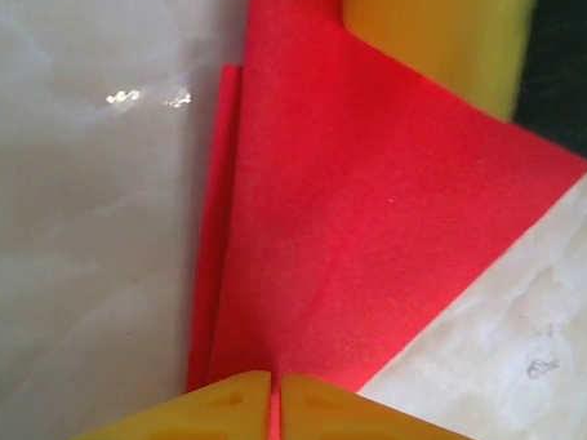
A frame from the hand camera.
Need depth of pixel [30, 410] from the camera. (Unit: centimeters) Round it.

Approx. 8 centimeters.

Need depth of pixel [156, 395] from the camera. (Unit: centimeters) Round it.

Approx. 9 centimeters.

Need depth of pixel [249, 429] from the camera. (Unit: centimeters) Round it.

Approx. 7 centimeters.

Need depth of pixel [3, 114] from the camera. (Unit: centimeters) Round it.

Approx. 7 centimeters.

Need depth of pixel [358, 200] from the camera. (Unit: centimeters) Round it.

Approx. 10 centimeters.

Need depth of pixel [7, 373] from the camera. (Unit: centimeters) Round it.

Approx. 8 centimeters.

